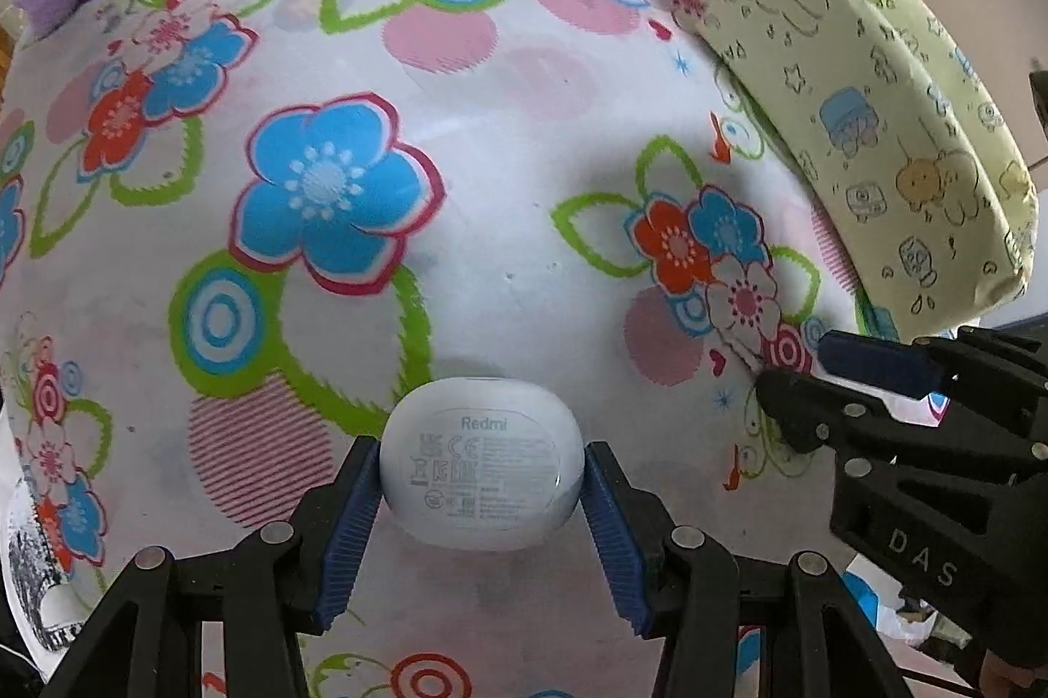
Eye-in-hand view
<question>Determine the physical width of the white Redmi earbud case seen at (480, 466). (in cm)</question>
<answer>5.1 cm</answer>
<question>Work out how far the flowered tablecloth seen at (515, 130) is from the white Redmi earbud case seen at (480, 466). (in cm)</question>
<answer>13.5 cm</answer>
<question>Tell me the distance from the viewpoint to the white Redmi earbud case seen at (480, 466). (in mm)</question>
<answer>104 mm</answer>
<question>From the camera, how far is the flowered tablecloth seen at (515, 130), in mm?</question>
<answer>172 mm</answer>
